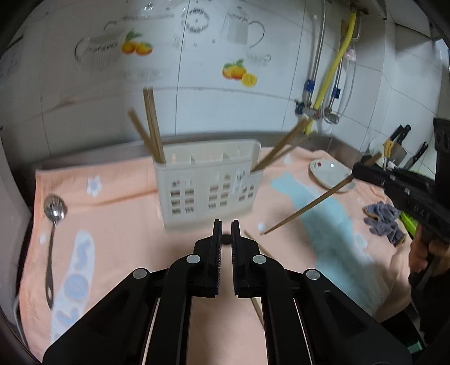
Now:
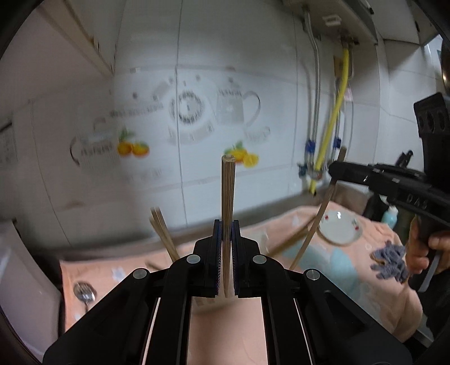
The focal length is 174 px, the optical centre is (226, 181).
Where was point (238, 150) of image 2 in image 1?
[238, 67]
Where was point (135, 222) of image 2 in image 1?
[122, 124]
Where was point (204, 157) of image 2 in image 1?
[204, 65]
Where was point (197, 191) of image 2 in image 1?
[192, 98]
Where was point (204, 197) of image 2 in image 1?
[197, 106]
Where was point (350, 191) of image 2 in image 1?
[345, 147]
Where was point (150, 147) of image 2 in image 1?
[153, 48]
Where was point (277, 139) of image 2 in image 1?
[277, 68]
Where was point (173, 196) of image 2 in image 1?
[166, 99]
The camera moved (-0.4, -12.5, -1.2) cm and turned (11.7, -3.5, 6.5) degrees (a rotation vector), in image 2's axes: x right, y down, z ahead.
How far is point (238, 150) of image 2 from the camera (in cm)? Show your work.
In image 1: (238, 67)
Lens distortion: too large to triangulate
Depth ≈ 40.4 cm
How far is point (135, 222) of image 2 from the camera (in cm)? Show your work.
In image 1: (122, 124)
Lens distortion: too large to triangulate
Depth ≈ 34.9 cm
